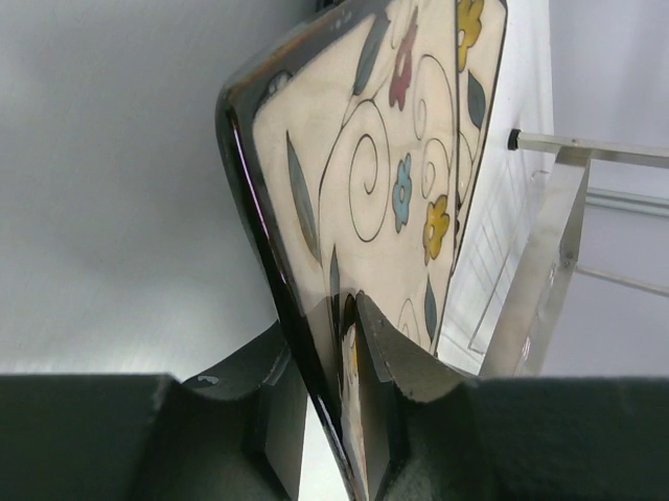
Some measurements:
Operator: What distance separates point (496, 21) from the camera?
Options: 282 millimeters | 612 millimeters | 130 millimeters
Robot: 282 millimeters
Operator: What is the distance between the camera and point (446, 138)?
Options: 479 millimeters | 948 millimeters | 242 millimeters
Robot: 242 millimeters
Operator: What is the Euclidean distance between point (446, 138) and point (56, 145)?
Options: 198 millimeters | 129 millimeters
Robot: 198 millimeters
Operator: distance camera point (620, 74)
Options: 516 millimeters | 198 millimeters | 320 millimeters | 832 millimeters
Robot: 516 millimeters
